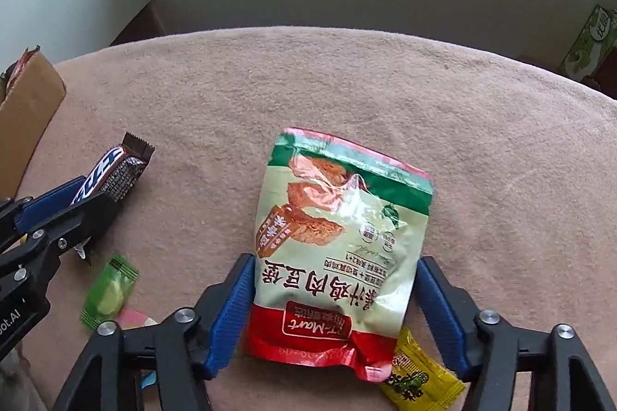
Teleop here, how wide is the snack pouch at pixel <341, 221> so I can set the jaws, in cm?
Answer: 6.1 centimeters.
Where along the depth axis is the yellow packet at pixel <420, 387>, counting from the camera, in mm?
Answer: 89 millimeters.
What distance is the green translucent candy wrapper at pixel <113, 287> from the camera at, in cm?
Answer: 10.6 centimeters.
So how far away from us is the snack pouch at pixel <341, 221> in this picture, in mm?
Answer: 100 millimeters.
